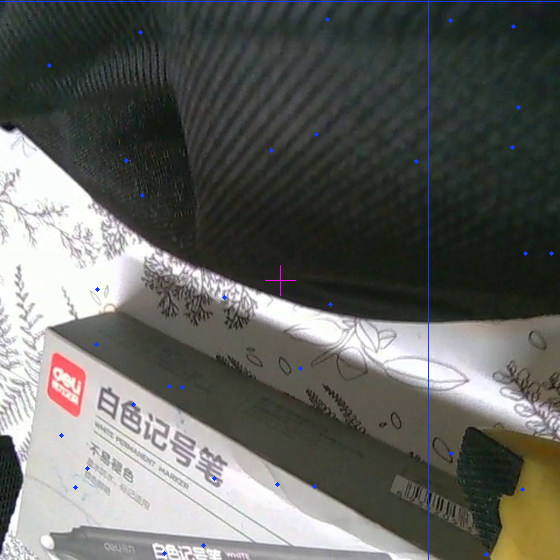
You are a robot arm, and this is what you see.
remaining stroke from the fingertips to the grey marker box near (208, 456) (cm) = 1.5
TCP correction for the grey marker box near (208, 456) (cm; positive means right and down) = [-0.7, +1.6]
